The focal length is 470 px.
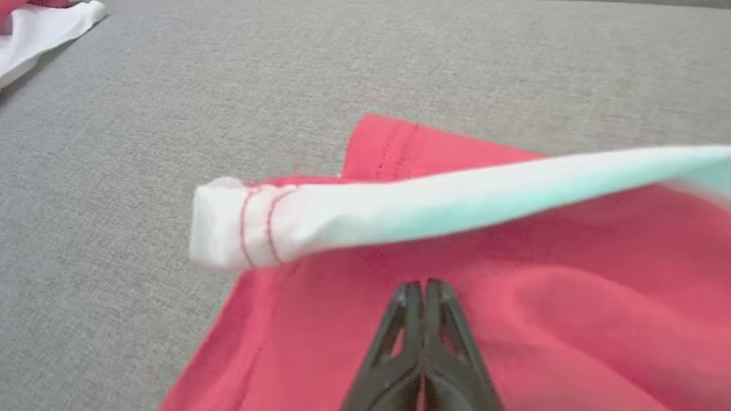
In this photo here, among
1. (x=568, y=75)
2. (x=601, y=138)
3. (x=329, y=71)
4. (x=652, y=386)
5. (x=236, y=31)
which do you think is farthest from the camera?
(x=236, y=31)

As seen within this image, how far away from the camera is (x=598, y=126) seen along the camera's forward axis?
0.180 metres

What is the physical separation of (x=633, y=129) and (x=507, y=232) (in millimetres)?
100

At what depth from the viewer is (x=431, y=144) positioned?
14.4cm

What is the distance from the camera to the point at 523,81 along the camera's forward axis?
210 millimetres

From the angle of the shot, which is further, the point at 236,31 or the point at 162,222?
the point at 236,31

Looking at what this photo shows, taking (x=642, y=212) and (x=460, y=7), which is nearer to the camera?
(x=642, y=212)

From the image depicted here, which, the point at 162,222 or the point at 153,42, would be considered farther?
the point at 153,42

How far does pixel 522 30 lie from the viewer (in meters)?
0.244

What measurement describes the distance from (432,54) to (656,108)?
111 millimetres

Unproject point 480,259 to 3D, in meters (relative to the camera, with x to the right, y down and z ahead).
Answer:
(0.028, 0.013, 0.111)

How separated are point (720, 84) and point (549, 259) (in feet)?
0.456

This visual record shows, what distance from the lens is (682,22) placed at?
0.722 ft

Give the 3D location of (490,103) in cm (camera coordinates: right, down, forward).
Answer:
(5.5, -4.5, 20.5)

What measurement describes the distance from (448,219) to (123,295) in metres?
0.155

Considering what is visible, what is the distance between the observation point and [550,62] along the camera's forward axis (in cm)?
21.4

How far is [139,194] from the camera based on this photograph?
0.234 metres

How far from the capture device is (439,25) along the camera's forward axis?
0.265m

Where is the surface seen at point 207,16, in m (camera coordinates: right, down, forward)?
(-0.110, -0.131, 0.354)

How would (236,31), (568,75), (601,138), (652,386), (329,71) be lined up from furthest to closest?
(236,31), (329,71), (568,75), (601,138), (652,386)

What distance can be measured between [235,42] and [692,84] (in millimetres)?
254

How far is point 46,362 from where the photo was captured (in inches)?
7.47

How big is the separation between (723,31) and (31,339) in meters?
0.334
